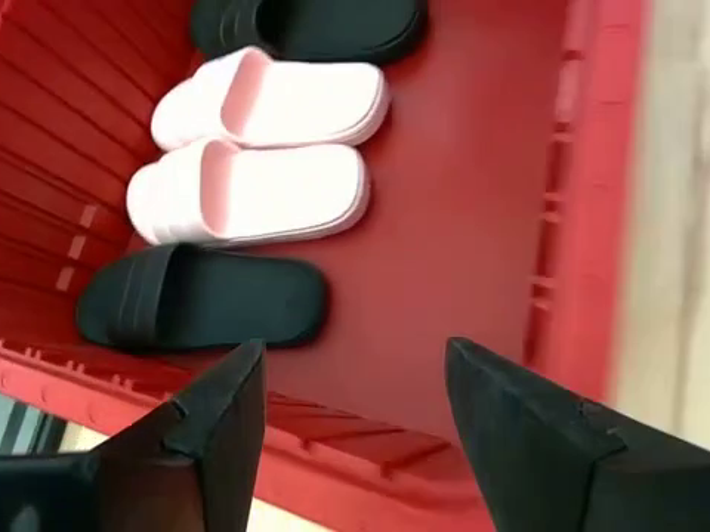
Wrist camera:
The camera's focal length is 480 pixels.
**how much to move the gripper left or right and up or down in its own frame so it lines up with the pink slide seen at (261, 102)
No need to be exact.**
The sideways and vertical offset from the gripper's axis to the pink slide seen at (261, 102) is 6 centimeters to the left and 5 centimeters up.

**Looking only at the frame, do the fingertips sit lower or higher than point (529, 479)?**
In the frame, the fingertips appear higher than point (529, 479).

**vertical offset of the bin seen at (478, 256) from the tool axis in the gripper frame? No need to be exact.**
The gripper's vertical error to the bin seen at (478, 256), expressed in its own frame, is 6 centimeters down.

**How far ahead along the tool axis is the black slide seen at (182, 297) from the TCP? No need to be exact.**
28 centimeters from the fingertips.

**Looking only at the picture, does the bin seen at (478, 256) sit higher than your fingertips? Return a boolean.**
True.

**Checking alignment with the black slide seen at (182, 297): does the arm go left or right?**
The black slide seen at (182, 297)? left.

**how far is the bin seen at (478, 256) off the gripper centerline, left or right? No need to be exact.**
11 centimeters to the right or so.

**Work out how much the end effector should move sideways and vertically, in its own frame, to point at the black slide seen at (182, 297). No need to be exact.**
Shift 12 centimeters to the left and 11 centimeters down.

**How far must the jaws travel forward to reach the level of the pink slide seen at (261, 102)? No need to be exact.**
Around 38 centimeters to go.

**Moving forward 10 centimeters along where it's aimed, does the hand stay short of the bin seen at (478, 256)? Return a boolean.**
true

